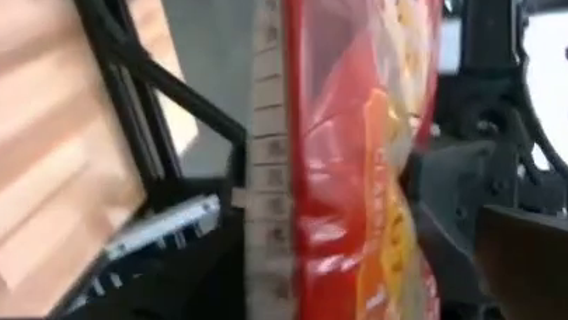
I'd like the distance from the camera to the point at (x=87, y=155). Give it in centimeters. Around 57.7 centimeters.
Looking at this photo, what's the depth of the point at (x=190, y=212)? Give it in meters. That's 0.678 meters.
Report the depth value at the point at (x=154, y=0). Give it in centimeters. 66.8 centimeters from the camera.
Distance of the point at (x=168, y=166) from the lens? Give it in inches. It's 27.4 inches away.
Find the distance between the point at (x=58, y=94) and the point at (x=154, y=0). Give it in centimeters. Roughly 21.9 centimeters.
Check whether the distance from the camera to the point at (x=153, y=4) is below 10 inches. No
